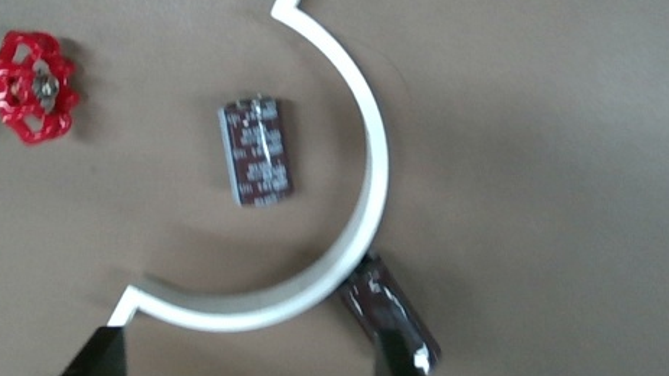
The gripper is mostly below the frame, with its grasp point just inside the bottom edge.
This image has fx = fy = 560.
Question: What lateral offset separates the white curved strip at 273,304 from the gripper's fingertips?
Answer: From here, 0.5 centimetres right.

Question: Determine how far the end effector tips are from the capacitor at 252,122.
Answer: Looks like 12.3 centimetres.

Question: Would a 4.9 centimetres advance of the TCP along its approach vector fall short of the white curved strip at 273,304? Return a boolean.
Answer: true

